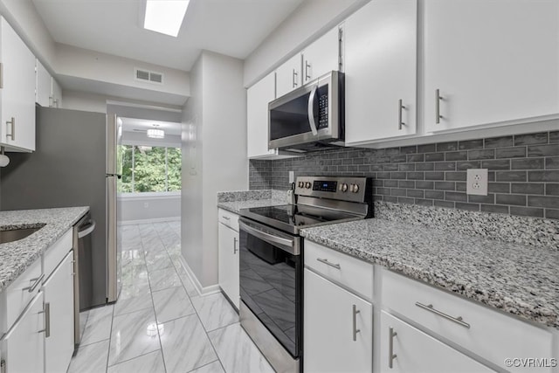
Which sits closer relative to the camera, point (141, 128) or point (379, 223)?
point (379, 223)

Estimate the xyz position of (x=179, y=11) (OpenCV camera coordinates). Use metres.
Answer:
(-0.74, -1.30, 1.85)

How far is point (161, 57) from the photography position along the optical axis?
101 inches

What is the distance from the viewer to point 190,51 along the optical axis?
2.46 metres

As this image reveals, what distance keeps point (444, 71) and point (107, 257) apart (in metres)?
2.74

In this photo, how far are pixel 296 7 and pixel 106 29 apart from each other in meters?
1.62

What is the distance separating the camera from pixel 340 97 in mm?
1481

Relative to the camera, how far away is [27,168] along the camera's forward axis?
6.28ft

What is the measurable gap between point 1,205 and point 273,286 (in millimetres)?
2114

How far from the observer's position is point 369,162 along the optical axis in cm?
172

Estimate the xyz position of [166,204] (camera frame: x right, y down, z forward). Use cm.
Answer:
(-290, 47, 637)

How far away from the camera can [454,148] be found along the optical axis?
4.12ft

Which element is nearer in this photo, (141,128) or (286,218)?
(286,218)

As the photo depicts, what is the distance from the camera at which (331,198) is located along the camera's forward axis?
190 cm

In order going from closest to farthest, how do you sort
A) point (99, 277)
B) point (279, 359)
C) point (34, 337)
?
point (34, 337), point (279, 359), point (99, 277)

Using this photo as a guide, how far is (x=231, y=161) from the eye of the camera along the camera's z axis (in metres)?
2.58

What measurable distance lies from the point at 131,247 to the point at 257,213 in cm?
332

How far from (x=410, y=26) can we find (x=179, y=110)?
3.02 m

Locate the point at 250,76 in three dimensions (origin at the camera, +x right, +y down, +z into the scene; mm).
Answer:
(-294, -1106, 2500)

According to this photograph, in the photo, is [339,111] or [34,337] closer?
[34,337]

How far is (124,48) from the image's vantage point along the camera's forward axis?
2412 millimetres

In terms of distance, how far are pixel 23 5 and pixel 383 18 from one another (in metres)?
2.24

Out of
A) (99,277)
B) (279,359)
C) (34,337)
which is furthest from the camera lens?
(99,277)
